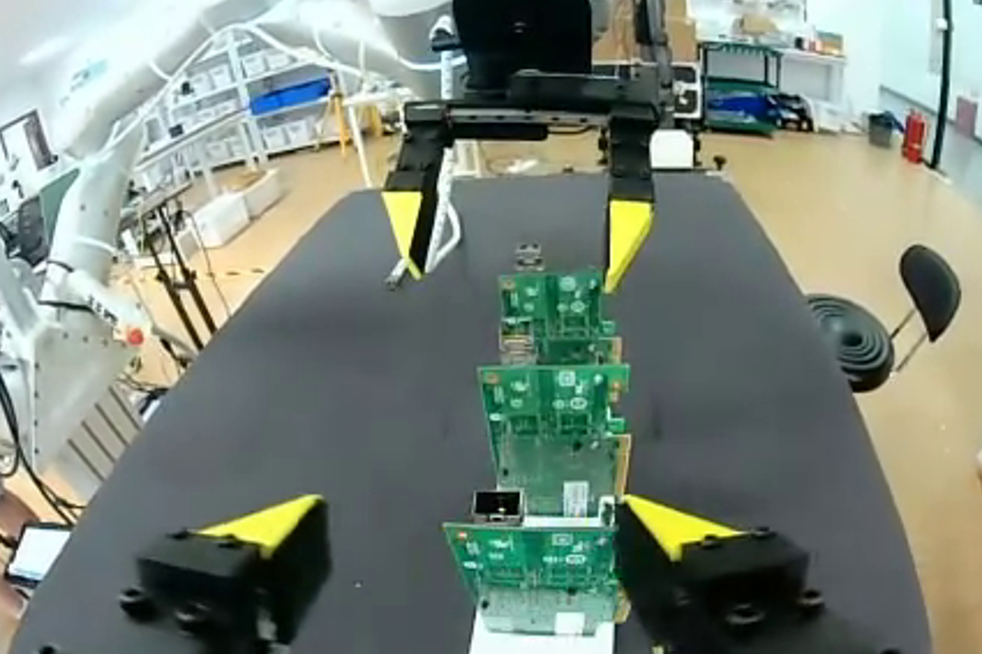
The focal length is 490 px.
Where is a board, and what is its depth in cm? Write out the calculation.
Position in the image: (558, 440)
Edges: (491, 441), (629, 441)
Apparent size = 629 − 491 = 138 px
True size ≈ 6.8 cm
Depth = focal length × true size ÷ apparent size = 490 × 6.8 ÷ 138 = 24.1 cm
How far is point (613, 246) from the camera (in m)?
0.20
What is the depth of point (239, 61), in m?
3.79
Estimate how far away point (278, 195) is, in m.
3.40
